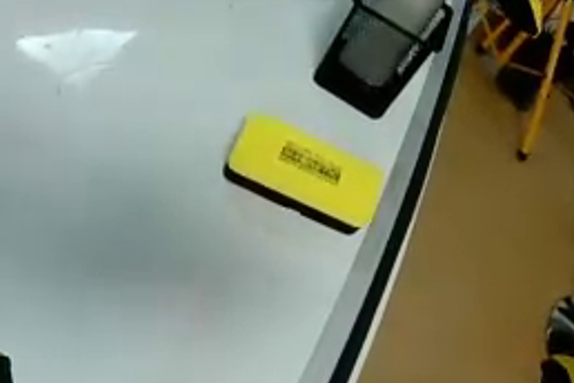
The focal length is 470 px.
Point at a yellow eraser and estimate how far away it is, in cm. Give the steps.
Position in the image: (276, 161)
Endpoints: (236, 141), (375, 206)
Apparent size = √((375 - 236)² + (206 - 141)²) = 153 px
Actual size ≈ 10.9 cm
Depth = focal length × actual size / apparent size = 470 × 10.9 / 153 = 33.5 cm
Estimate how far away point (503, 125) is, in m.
1.756
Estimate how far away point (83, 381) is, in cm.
23.6
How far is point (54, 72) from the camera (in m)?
0.338
